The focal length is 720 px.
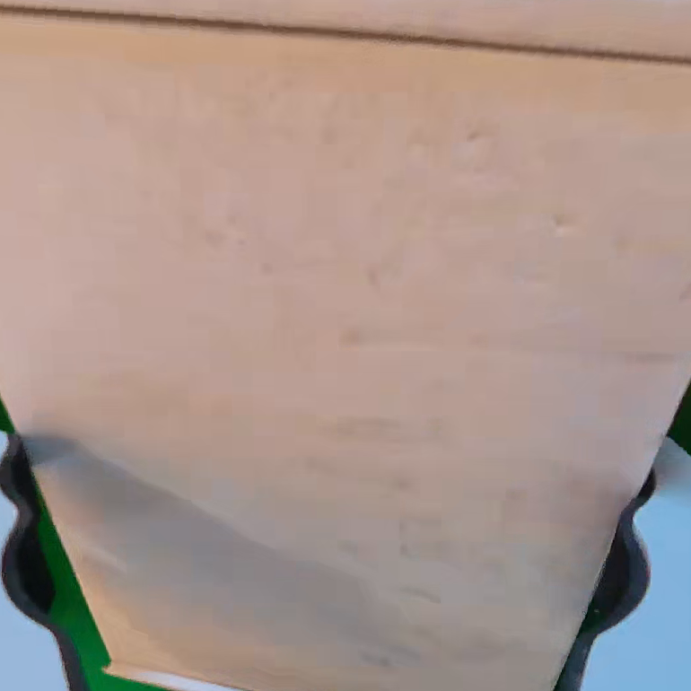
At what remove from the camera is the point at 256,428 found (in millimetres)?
111

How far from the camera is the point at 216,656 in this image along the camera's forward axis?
0.498 feet

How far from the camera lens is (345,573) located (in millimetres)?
127

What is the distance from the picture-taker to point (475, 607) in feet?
0.413

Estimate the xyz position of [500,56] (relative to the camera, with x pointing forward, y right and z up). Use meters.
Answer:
(0.077, 0.015, 0.026)

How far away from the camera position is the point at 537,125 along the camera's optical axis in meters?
0.080

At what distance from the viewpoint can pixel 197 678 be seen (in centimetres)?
15.9

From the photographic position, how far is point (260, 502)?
0.120 meters

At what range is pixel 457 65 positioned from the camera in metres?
0.078

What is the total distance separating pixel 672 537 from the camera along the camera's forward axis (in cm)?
9.4
